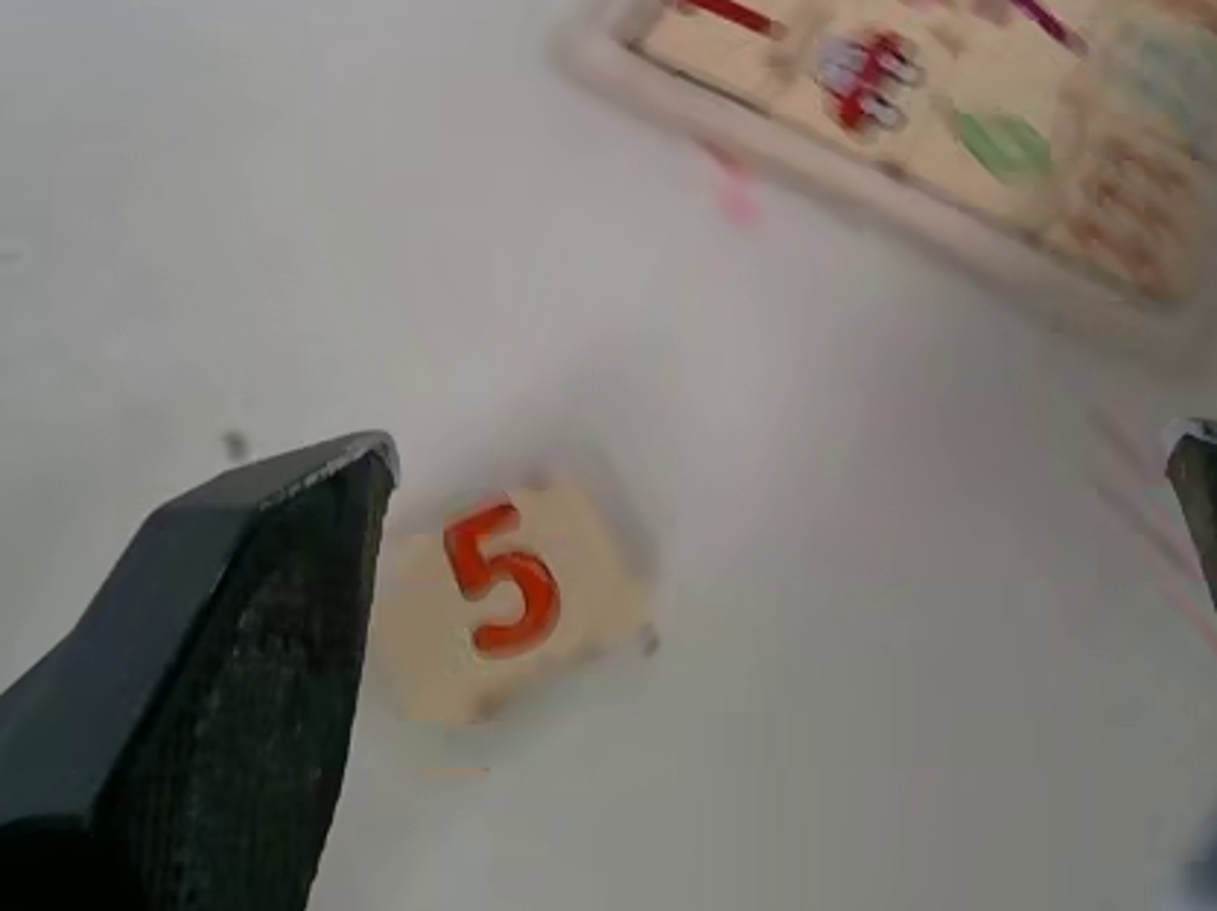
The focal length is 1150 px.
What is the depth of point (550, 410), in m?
0.18
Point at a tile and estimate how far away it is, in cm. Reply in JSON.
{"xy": [491, 602], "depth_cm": 16.8}
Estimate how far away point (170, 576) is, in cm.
6.9
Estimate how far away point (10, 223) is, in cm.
18.1
